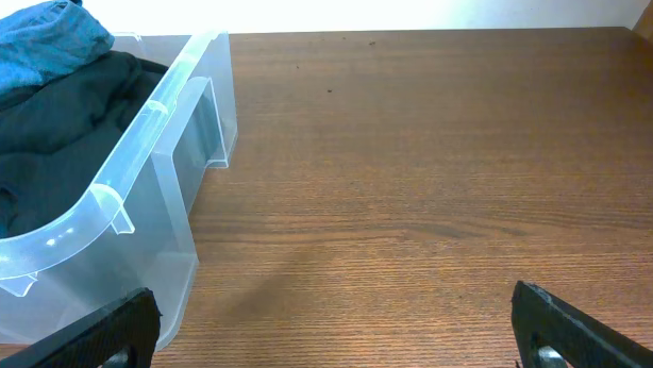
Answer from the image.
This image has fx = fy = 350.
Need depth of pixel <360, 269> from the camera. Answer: 0.257 m.
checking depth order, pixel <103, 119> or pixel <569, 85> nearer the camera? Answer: Pixel <103, 119>.
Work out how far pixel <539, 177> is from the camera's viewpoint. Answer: 0.327 m.
